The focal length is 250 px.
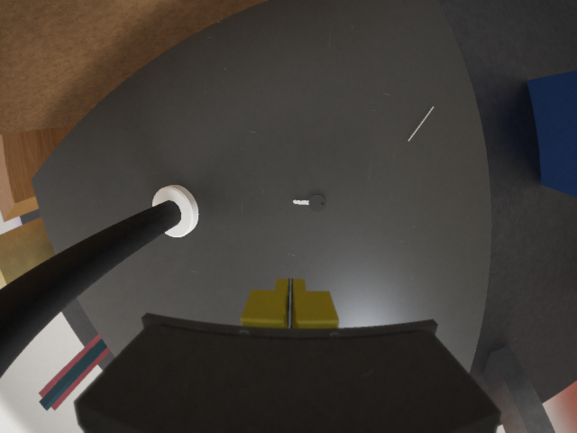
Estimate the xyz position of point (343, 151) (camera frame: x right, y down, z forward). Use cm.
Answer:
(7.6, -9.0, 32.3)

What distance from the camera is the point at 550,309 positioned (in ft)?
3.92

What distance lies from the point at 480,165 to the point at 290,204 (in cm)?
30.2

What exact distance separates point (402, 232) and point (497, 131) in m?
1.32

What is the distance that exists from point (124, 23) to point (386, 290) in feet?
2.57

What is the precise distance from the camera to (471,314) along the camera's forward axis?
0.36 metres

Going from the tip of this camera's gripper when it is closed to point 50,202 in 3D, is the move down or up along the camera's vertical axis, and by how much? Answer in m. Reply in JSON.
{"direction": "up", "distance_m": 0.090}

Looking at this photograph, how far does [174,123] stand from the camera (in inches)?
13.90

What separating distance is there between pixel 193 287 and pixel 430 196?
0.45 metres

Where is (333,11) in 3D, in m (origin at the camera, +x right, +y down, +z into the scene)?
(0.064, -0.293, 0.261)

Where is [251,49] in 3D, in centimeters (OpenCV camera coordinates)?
(-5.5, -24.5, 29.9)

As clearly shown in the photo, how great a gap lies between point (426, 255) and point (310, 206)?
0.669ft

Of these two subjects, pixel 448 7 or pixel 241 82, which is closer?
pixel 241 82

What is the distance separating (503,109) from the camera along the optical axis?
941 mm

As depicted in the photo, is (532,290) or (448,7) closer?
(448,7)

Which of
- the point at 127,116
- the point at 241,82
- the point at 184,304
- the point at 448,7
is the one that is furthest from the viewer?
the point at 448,7

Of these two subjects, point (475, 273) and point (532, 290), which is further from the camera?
point (532, 290)

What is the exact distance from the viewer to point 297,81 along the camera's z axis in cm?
30.4

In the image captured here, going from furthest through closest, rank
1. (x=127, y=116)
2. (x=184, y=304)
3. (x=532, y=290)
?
(x=532, y=290) → (x=184, y=304) → (x=127, y=116)

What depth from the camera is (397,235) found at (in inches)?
13.57

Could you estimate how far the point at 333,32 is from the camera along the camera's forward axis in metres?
0.27

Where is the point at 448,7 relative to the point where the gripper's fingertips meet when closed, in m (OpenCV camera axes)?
(0.917, -1.245, 0.675)

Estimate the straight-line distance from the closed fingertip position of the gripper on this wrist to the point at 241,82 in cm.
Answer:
30.6

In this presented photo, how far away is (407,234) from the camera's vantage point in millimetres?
341

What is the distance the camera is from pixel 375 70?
280 mm

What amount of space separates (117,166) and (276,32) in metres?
0.38

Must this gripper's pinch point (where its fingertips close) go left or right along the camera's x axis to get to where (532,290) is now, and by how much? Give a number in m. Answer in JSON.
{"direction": "right", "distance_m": 1.943}
